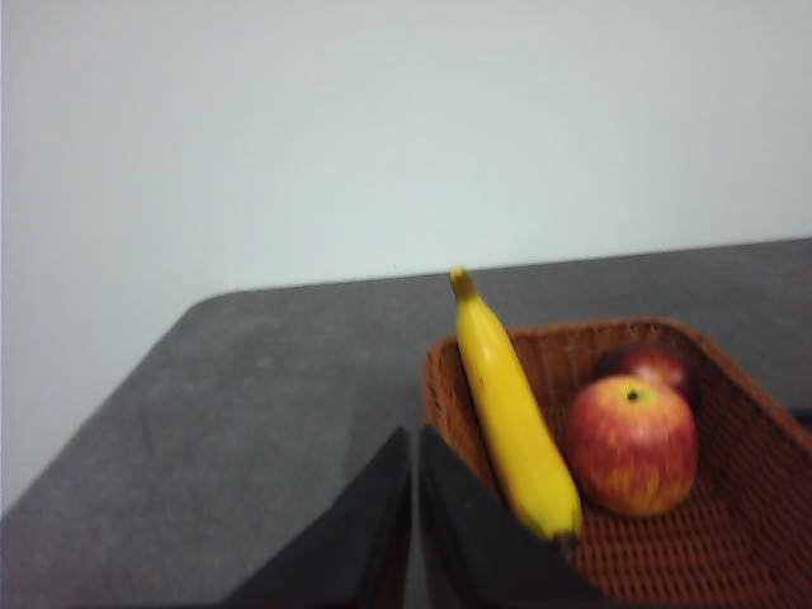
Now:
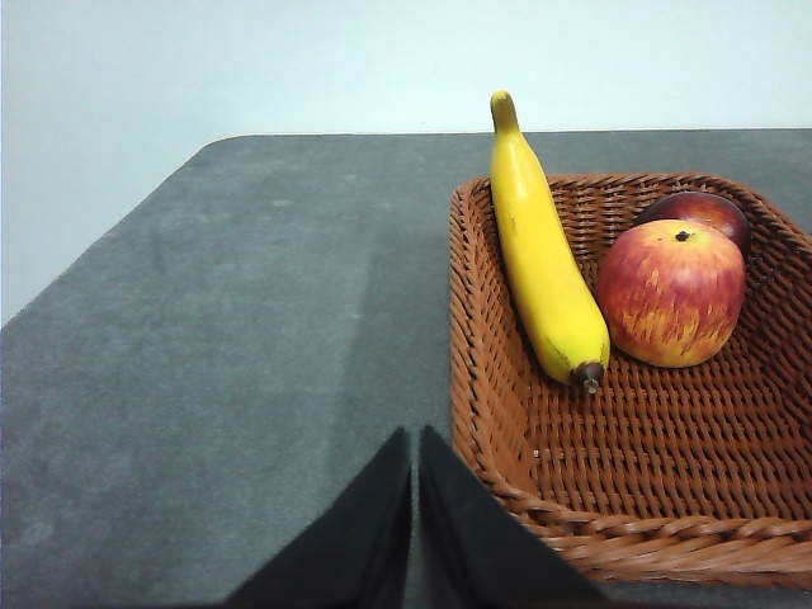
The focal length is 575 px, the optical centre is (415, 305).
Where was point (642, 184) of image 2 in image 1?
[597, 331]
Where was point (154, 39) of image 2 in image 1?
[141, 215]
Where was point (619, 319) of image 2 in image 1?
[588, 475]
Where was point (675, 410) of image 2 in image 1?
[651, 563]
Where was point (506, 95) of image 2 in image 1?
[463, 272]
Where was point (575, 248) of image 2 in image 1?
[543, 396]
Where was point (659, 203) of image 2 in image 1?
[613, 352]
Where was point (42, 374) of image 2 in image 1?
[35, 576]
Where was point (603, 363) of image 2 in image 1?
[575, 530]
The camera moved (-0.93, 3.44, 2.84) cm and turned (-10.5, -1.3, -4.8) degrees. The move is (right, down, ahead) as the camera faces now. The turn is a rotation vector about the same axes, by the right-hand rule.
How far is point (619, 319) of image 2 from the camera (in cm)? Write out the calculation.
In image 1: (588, 475)
Lens distortion: small
Corrected for the turn = (588, 475) rotated by (10.5, 1.3, 4.8) degrees = (585, 380)
Shift in y = 380 - 319 = 61 px
Pixels from centre = 380 - 305 = 75 px
Depth = (focal length * move down - pixels from centre * move ahead) / shift = (575 * 3.44 - 75 * 2.84) / 61 = (1978 - 213) / 61 = 1765 / 61 = 28.9 cm
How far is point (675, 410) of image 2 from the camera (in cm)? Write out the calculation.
In image 1: (651, 563)
Lens distortion: small
Corrected for the turn = (651, 563) rotated by (10.5, 1.3, 4.8) degrees = (634, 464)
Shift in y = 464 - 410 = 54 px
Pixels from centre = 464 - 305 = 159 px
Depth = (focal length * move down - pixels from centre * move ahead) / shift = (575 * 3.44 - 159 * 2.84) / 54 = (1978 - 451.56) / 54 = 1526.44 / 54 = 28.3 cm
